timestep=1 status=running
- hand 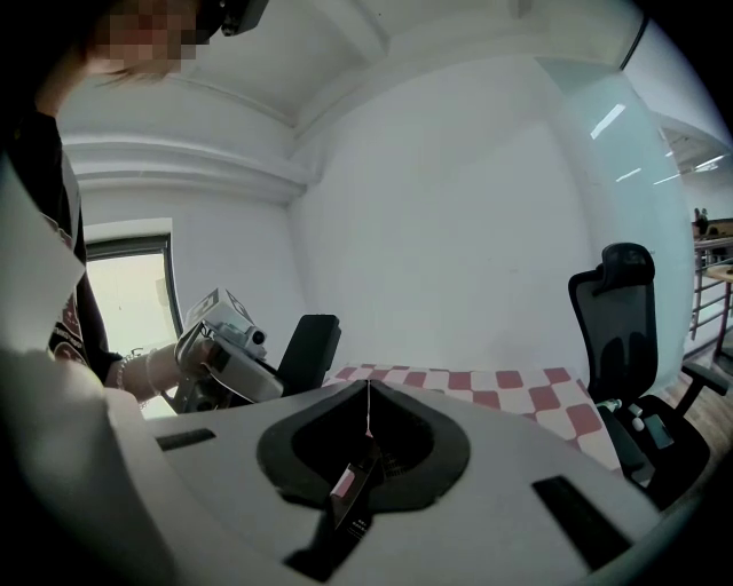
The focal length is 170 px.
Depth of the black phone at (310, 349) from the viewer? About 15.0 cm
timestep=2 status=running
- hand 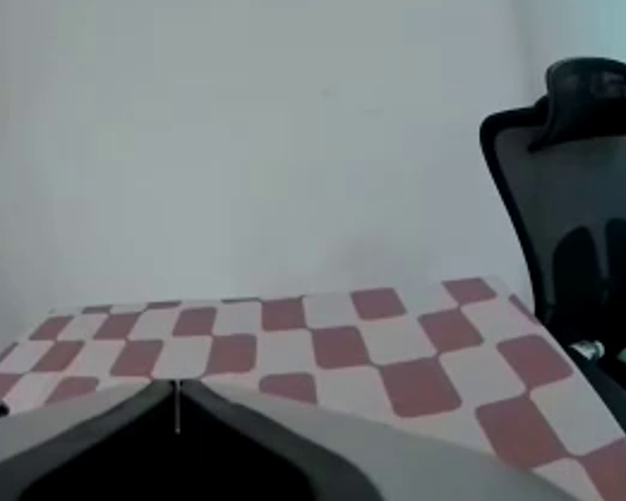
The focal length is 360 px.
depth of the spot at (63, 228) About 109.9 cm
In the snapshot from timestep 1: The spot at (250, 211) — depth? About 128.3 cm
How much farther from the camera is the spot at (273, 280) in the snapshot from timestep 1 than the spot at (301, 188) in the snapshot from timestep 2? 34.8 cm
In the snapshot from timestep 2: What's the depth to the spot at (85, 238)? About 111.9 cm
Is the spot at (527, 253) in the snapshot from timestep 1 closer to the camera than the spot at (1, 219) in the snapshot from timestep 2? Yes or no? Yes
